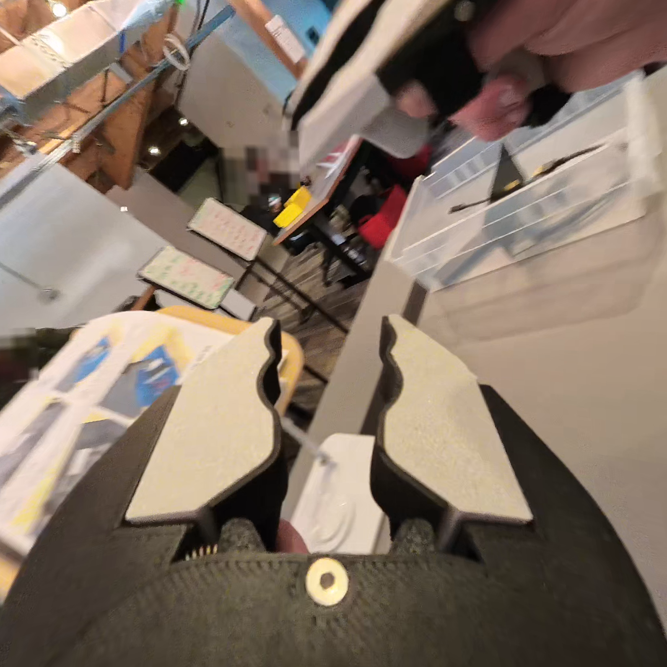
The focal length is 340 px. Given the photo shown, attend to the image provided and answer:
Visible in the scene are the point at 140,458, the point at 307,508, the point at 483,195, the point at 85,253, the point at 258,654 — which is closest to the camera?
the point at 258,654

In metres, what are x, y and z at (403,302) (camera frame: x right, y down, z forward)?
(0.125, -0.055, 0.613)

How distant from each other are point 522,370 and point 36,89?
372.3cm

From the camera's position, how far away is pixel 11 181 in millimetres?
3602

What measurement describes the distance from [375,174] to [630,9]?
3268 millimetres

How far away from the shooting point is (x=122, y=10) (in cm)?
307.6

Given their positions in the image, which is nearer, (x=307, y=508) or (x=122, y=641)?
(x=122, y=641)

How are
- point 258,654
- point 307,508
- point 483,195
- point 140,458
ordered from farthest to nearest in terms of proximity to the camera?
point 483,195
point 307,508
point 140,458
point 258,654

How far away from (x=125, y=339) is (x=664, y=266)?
1.955 feet

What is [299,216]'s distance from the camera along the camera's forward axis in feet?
8.539

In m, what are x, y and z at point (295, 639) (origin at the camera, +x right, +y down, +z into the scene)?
(-0.005, 0.039, 0.042)

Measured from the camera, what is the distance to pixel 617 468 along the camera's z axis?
9.92 inches

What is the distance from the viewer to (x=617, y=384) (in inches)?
11.25

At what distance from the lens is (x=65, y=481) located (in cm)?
34.2

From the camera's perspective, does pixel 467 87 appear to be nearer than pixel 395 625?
No

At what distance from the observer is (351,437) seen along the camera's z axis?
495mm

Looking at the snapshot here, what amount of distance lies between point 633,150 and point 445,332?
0.865ft

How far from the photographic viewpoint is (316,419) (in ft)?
1.990

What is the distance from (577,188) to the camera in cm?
35.2

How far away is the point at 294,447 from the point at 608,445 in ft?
6.619

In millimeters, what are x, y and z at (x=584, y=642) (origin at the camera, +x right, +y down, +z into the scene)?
(34, 42, 44)

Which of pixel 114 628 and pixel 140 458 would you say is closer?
pixel 114 628

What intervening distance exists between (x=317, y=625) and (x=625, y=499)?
0.975ft
